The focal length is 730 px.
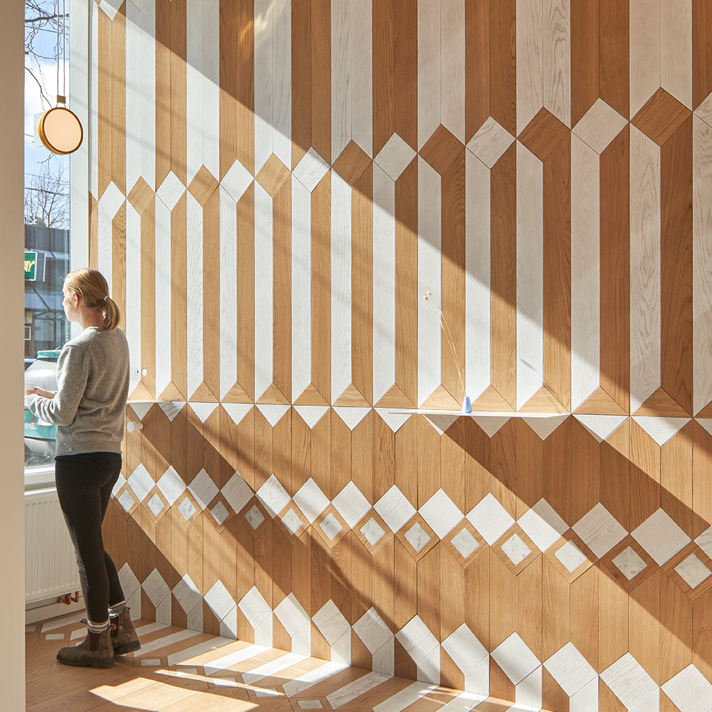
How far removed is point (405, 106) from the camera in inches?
120

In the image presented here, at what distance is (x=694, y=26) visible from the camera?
246 centimetres

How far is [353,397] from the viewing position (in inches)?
125

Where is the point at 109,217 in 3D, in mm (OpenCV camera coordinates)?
(-1356, -763, 3992)

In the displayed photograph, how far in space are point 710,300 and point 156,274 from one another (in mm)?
2638

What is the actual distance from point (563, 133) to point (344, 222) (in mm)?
993

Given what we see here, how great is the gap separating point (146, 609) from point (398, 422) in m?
1.79

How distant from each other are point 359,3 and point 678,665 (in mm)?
2887

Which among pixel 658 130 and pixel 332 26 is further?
pixel 332 26

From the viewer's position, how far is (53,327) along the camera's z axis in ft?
13.1

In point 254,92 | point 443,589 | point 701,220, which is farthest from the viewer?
point 254,92

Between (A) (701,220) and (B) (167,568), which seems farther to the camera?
(B) (167,568)

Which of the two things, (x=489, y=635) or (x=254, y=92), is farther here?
(x=254, y=92)

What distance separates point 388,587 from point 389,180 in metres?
1.73

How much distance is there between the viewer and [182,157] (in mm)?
3707

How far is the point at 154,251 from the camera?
3.82 m

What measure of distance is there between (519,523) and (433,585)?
466 mm

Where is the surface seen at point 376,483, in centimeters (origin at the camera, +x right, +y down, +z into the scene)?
(9, 55, 310)

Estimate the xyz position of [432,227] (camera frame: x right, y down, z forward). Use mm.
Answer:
(316, -531, 2988)

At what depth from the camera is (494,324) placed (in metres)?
2.86

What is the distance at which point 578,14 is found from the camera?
267 centimetres

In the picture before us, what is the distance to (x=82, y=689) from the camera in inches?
114

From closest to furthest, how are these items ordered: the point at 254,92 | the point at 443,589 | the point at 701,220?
1. the point at 701,220
2. the point at 443,589
3. the point at 254,92
